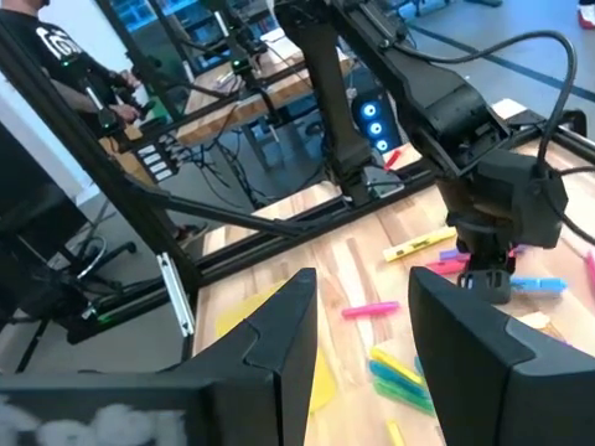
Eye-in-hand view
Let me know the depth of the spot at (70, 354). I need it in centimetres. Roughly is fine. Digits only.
233
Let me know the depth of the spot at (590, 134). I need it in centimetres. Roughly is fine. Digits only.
192
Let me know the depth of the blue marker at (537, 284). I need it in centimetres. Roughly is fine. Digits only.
49
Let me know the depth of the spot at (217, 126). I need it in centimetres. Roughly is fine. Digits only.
169
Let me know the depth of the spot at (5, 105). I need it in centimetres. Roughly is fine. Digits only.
327
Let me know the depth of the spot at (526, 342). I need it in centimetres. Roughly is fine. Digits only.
6
